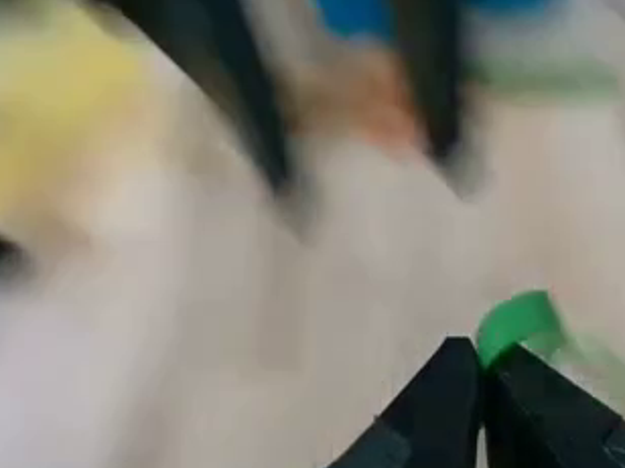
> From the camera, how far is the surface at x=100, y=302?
13.9in
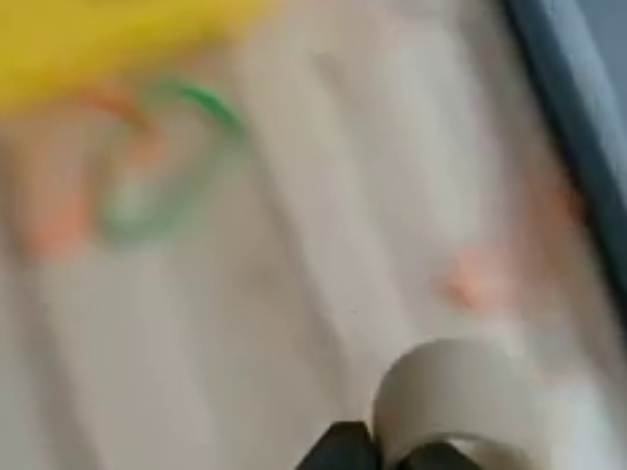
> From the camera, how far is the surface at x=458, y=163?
15.5in
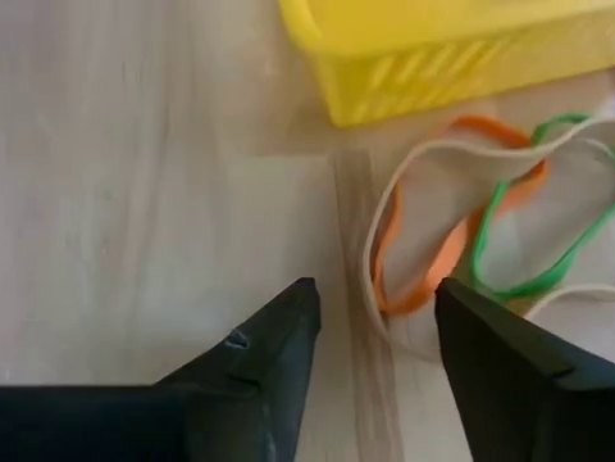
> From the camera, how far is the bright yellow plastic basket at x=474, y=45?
3.3in
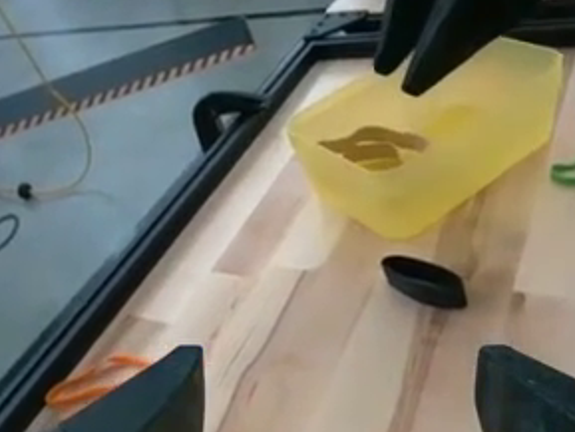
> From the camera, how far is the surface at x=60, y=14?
179.6in
